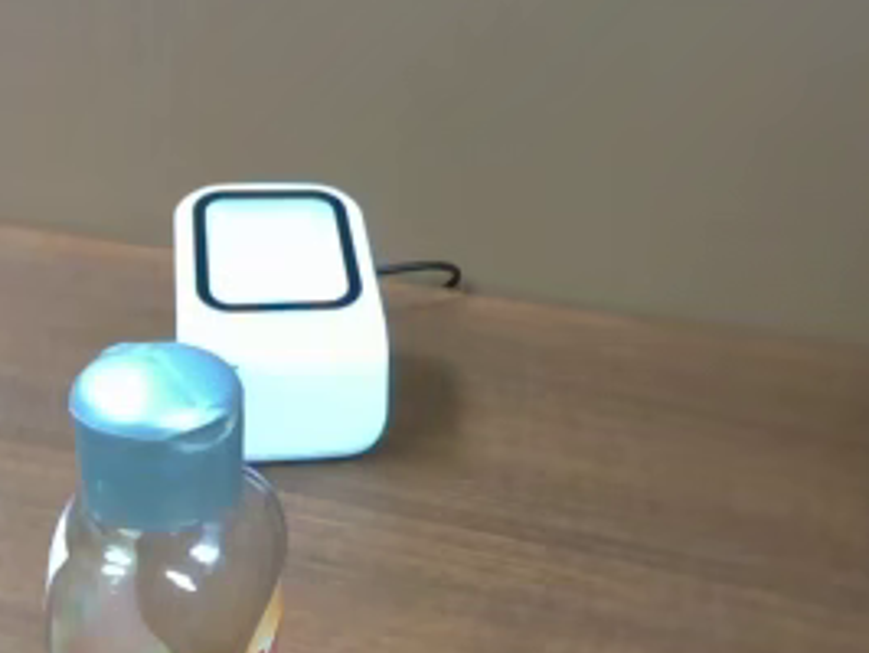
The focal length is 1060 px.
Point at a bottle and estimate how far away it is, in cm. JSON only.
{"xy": [174, 533], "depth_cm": 19.4}
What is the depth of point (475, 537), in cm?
42.5
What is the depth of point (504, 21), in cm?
57.6
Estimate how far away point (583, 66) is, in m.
0.58
